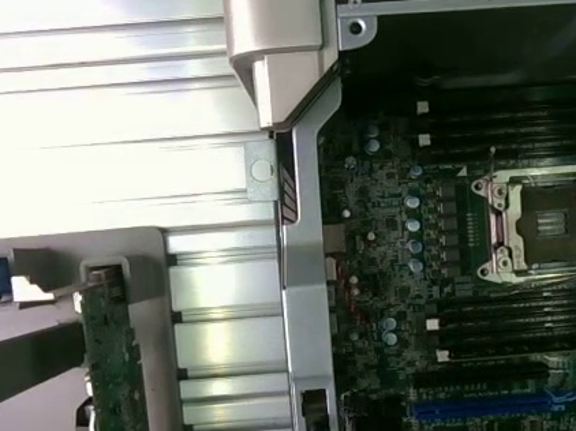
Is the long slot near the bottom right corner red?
No, it's blue.

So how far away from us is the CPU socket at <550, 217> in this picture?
Around 33.5 centimeters.

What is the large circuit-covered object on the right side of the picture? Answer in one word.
Motherboard

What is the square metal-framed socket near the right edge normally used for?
It holds a processor and connects it to the board.

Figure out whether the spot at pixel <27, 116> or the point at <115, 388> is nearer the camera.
The point at <115, 388>.

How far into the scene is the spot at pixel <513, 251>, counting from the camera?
Around 33.5 centimeters.

